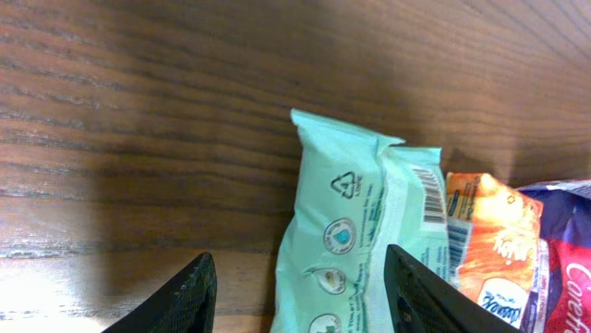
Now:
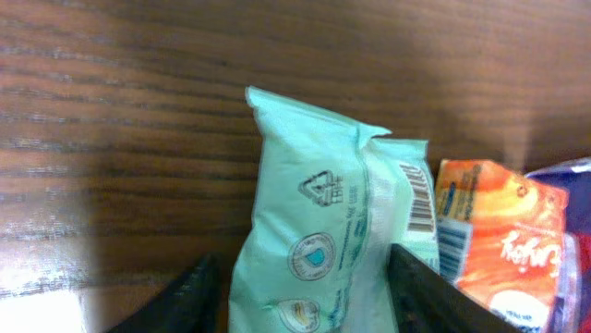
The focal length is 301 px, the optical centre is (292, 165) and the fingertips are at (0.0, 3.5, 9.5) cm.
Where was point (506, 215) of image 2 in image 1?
[498, 218]
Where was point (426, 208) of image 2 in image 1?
[437, 203]
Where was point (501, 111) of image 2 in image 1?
[493, 136]
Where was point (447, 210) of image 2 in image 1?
[452, 212]
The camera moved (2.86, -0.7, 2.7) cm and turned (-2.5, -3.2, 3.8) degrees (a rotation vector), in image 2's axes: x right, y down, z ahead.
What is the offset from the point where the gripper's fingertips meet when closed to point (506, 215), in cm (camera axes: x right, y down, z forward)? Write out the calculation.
Match in image 1: (498, 218)
Lens distortion: small
With the camera's turn undone = (498, 218) rotated by (2.5, 3.2, -3.8) degrees = (525, 192)
Shift in y = 192 - 215 = -23 px
Pixels from centre = 192 - 165 = 27 px
Depth = (focal length × move down - pixels from centre × move ahead) / shift = (301 × (-0.7) - 27 × 2.7) / (-23) = (-210.7 - 72.9) / (-23) = -283.6 / (-23) = 12.3 cm
Right of the camera = (x - centre x) × depth / focal length = (506 - 292) × 12.3 / 301 = 8.7 cm
Down from the camera = (y - centre y) × depth / focal length = (215 - 165) × 12.3 / 301 = 2.0 cm
Offset = (right, down, depth) - fingertips = (8.7, 2.0, 12.3) - (0.0, 3.5, 9.5) = (8.7, -1.5, 2.8) cm
Between the fingers? no
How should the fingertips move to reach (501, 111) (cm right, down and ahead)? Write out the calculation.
Match in image 1: (493, 136)
Lens distortion: small
With the camera's turn undone = (493, 136) rotated by (2.5, 3.2, -3.8) degrees = (517, 107)
Shift in x = 517 - 501 = 16 px
Pixels from centre = 517 - 292 = 225 px
Depth = (focal length × move right - pixels from centre × move ahead) / shift = (301 × 2.86 - 225 × 2.7) / 16 = (860.86 - 607.5) / 16 = 253.36 / 16 = 15.8 cm
Right of the camera = (x - centre x) × depth / focal length = (501 - 292) × 15.8 / 301 = 11.0 cm
Down from the camera = (y - centre y) × depth / focal length = (111 - 165) × 15.8 / 301 = -2.8 cm
Offset = (right, down, depth) - fingertips = (11.0, -2.8, 15.8) - (0.0, 3.5, 9.5) = (11.0, -6.3, 6.3) cm
Between the fingers? no
